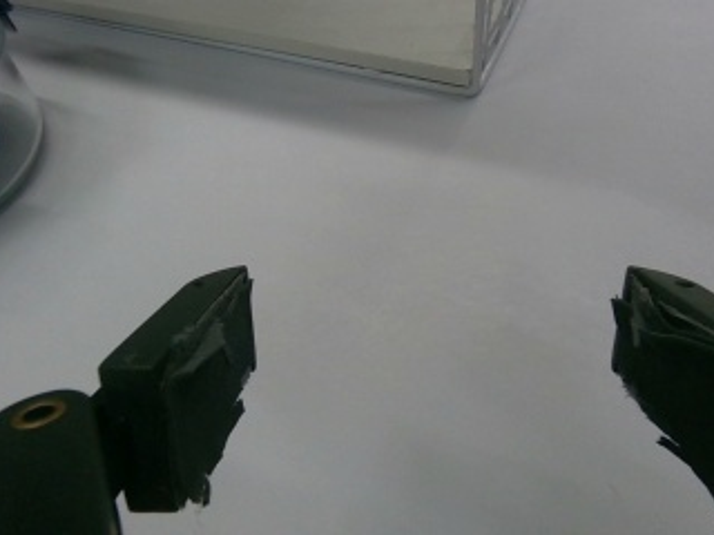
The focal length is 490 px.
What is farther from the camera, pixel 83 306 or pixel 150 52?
pixel 150 52

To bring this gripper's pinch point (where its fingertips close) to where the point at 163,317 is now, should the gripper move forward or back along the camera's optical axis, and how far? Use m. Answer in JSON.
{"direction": "back", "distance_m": 0.032}

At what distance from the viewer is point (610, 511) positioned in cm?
14.3

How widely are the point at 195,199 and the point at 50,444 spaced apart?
19.1 centimetres

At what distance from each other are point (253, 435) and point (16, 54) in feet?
1.033

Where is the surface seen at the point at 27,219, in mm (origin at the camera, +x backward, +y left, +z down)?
(-249, 161, -24)

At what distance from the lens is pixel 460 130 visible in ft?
0.782

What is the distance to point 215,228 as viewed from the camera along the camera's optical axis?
0.228 metres

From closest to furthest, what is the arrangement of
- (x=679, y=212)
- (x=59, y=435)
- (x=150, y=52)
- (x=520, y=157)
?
(x=59, y=435)
(x=679, y=212)
(x=520, y=157)
(x=150, y=52)

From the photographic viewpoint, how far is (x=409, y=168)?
0.230 m

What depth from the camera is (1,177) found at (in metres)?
0.260

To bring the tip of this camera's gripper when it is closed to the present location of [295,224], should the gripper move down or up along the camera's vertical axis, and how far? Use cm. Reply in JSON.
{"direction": "up", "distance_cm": 2.6}

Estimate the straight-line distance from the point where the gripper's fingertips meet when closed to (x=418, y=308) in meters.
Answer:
0.080

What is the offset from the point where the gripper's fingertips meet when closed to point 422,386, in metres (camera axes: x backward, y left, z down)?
(-0.063, -0.007, 0.037)

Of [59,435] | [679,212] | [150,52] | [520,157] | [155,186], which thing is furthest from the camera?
[150,52]

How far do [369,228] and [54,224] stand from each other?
6.08 inches

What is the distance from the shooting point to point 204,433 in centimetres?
7.7

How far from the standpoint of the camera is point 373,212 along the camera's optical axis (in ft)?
0.719

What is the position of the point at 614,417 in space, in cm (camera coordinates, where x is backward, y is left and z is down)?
(-15.7, -8.7, 5.1)

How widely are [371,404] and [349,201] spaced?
0.312 ft

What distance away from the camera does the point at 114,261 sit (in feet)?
0.742

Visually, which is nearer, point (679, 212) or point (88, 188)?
point (679, 212)

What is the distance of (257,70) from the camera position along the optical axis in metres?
0.287

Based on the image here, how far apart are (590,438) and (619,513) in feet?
0.076

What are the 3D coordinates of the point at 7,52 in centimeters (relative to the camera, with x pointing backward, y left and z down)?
(-33.5, 22.9, -14.2)

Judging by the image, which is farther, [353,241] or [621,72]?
[621,72]

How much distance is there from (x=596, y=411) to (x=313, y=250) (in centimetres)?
12.7
